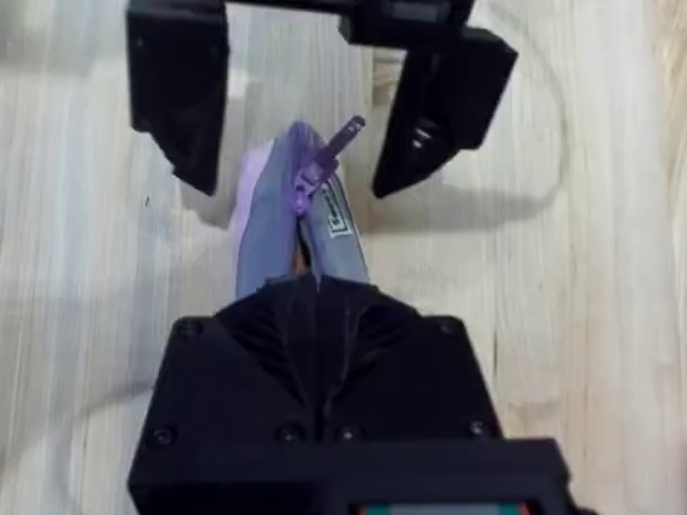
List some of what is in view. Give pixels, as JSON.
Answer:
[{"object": "fabric", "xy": [281, 215]}]

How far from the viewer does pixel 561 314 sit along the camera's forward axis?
38.3 cm

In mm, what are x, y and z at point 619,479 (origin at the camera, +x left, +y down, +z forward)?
(-189, 154, 374)

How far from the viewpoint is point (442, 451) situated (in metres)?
0.112

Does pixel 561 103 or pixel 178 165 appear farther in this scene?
pixel 561 103

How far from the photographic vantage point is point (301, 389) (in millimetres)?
139

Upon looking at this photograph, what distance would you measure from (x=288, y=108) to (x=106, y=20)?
14.4cm

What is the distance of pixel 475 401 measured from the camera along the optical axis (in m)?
0.138

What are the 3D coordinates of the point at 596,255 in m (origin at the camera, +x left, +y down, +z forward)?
(-0.183, -0.002, 0.393)

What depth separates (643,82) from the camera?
41.6 cm

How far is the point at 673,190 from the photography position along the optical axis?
0.408 metres

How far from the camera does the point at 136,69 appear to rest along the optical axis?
215 millimetres

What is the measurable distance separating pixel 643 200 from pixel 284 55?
0.288m

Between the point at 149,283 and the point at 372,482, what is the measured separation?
0.907ft

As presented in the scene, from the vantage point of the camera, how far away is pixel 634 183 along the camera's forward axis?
40.4cm

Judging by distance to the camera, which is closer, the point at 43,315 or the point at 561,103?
the point at 43,315

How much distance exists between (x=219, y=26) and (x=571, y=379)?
0.325 meters
